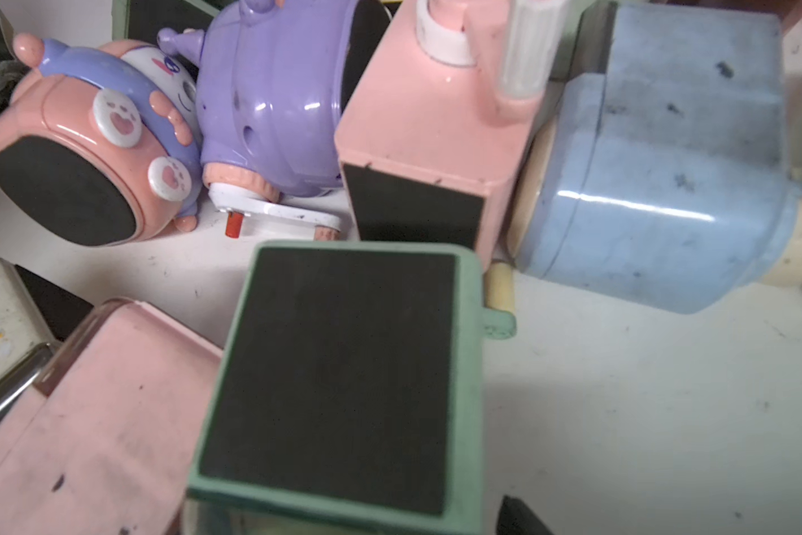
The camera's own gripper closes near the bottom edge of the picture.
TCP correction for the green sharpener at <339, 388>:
5 mm left / 44 mm up.
